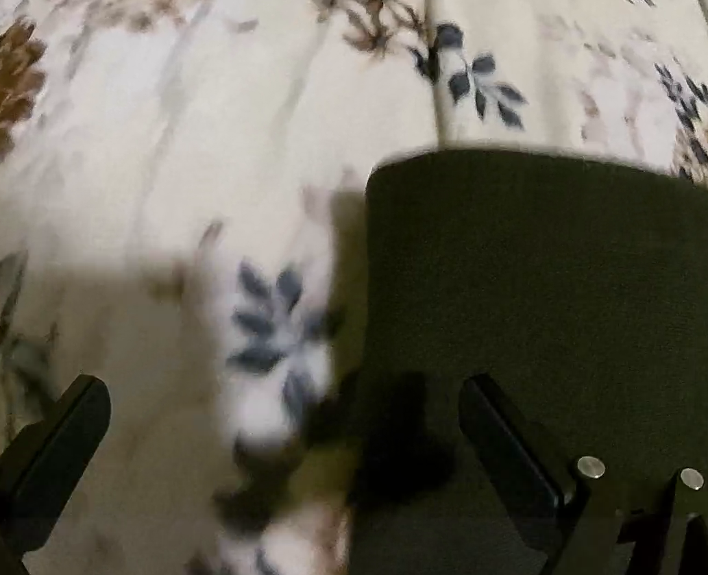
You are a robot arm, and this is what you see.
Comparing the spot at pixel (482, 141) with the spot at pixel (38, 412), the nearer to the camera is the spot at pixel (38, 412).
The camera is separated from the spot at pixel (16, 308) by 15.4 cm.
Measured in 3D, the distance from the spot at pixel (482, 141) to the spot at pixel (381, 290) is 10.5 cm.
